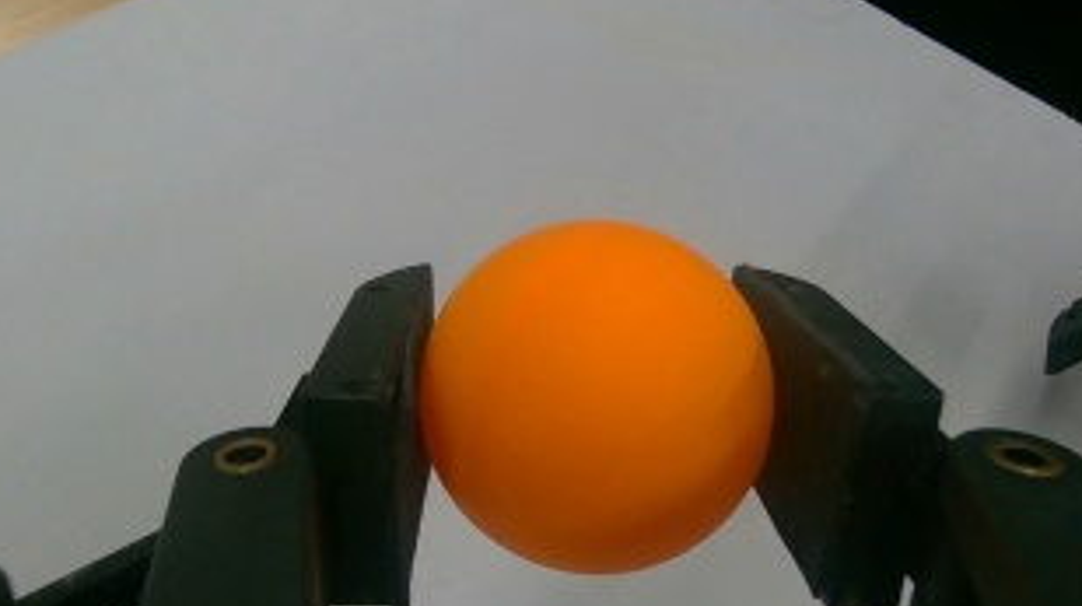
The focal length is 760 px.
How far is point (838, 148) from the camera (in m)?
0.350
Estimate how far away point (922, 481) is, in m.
0.075
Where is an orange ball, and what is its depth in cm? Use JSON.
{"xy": [593, 362], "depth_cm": 8.0}
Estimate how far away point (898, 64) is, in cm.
39.7
